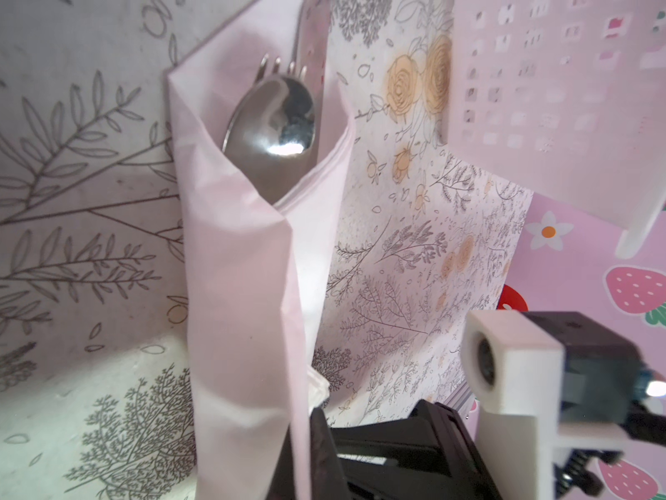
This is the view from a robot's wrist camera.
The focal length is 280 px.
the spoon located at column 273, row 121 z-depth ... 0.10 meters.
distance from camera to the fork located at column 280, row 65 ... 0.10 meters.
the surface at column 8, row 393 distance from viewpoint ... 0.07 meters.
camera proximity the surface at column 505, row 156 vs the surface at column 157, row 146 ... The surface at column 157, row 146.
